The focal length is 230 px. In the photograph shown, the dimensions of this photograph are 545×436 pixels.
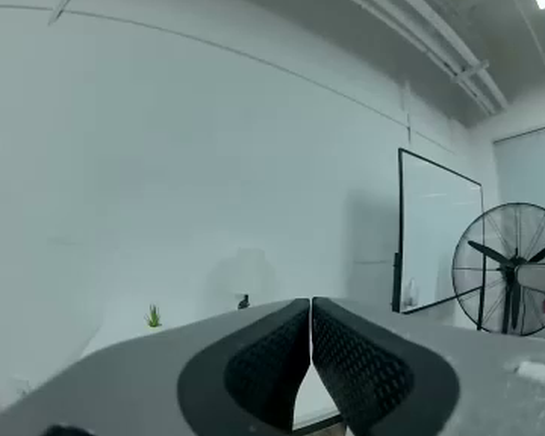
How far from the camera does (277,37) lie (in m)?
1.249

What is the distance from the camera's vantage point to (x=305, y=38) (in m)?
1.329

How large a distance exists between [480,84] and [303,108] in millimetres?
2228

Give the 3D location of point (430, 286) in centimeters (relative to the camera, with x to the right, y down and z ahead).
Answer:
(91.4, 44.6, 115.7)

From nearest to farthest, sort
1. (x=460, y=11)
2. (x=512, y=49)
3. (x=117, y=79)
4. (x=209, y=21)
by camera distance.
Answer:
(x=117, y=79)
(x=209, y=21)
(x=460, y=11)
(x=512, y=49)

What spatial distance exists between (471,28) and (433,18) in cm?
130.0

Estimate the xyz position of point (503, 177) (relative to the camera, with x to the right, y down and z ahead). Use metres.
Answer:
(2.699, -0.373, 1.846)

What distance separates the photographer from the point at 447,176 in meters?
1.325

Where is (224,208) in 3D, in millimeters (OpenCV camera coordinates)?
(-225, -44, 1090)

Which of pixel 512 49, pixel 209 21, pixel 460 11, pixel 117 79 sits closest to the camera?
pixel 117 79

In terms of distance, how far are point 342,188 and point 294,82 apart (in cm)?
74.4

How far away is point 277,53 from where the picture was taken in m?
1.242

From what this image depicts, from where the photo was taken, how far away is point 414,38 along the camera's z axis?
4.149 feet

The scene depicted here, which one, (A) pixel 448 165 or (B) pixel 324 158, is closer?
(B) pixel 324 158

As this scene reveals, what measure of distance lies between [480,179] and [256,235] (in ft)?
9.322

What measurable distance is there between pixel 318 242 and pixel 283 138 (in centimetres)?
61.8

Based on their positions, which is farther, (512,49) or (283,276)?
(512,49)

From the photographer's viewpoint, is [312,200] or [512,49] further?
[512,49]

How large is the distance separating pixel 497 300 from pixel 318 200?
131.2 cm

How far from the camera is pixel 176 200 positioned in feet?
3.334

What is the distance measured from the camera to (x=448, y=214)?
129.5cm

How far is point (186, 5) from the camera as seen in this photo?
1033 millimetres

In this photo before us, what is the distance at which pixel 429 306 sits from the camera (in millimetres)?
1141
